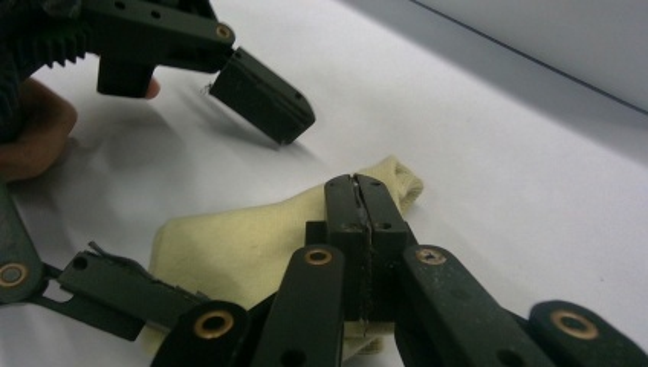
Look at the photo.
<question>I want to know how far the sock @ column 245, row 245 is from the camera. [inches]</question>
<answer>3.9 inches</answer>
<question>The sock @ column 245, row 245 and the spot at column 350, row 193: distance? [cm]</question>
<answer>3.6 centimeters</answer>
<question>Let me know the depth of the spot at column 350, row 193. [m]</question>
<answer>0.087 meters</answer>
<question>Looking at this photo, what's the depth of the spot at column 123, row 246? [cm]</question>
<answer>13.5 centimeters</answer>
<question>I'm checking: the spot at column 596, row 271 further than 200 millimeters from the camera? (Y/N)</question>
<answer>N</answer>
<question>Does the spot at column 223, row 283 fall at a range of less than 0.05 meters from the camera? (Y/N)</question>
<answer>N</answer>
